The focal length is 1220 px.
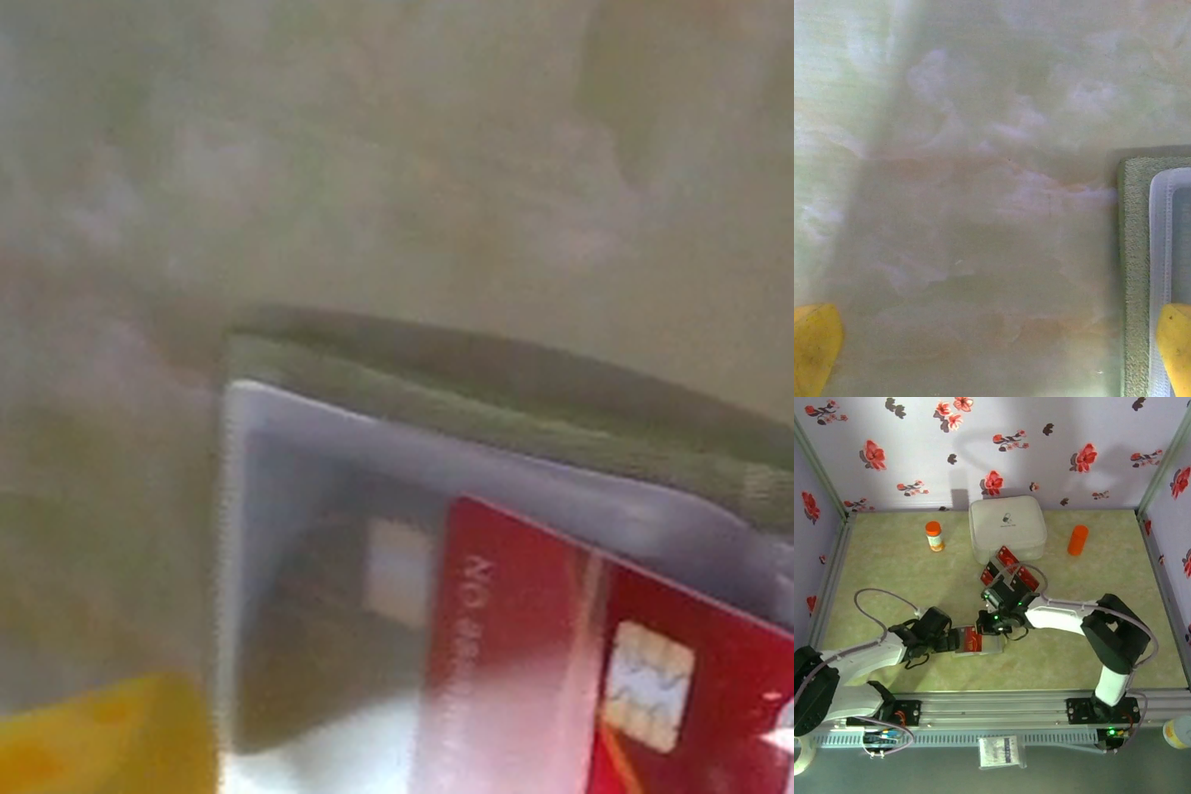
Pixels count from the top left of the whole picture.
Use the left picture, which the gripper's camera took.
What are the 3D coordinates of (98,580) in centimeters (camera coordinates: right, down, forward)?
(-4.5, 2.8, 19.5)

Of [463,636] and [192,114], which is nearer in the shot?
[463,636]

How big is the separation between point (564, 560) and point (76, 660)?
0.10 m

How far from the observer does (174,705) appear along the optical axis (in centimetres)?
14.9

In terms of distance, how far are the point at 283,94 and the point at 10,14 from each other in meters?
0.06

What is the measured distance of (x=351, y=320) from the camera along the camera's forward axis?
5.96 inches

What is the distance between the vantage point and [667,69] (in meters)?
0.12

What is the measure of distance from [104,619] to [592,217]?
0.11 metres

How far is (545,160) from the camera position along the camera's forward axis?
130 millimetres

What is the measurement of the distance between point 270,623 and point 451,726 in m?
0.03

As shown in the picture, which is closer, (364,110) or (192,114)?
(364,110)

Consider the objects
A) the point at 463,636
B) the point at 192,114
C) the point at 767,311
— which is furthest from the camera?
the point at 192,114

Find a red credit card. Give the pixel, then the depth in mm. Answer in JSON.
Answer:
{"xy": [730, 764], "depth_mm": 116}

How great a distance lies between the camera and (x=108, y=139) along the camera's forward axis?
18.0 centimetres

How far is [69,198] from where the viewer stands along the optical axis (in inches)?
7.38

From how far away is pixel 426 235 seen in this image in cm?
14.2

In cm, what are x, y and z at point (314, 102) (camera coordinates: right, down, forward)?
(-0.9, -3.4, 15.2)

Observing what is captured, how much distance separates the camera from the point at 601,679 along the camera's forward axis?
128 mm
